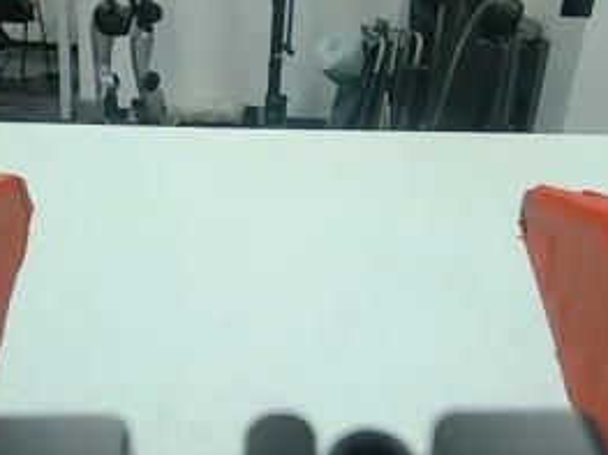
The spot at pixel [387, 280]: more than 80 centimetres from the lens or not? no
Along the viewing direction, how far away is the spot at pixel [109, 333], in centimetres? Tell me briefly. The spot at pixel [109, 333] sits about 29 centimetres away.
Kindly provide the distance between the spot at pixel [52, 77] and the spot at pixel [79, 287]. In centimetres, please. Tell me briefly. approx 412 centimetres
